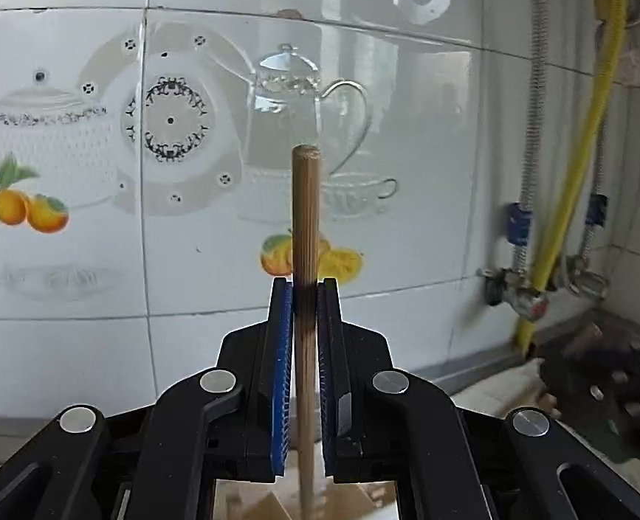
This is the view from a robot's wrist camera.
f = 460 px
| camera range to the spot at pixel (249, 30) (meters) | 0.323 |
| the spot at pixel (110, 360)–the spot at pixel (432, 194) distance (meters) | 0.344 |
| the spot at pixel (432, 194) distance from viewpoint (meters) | 0.443 |
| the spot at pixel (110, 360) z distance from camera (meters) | 0.368 |
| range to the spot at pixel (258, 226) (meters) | 0.381 |
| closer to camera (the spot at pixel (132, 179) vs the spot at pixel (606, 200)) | spot at pixel (132, 179) |
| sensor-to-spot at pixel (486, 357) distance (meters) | 0.546 |
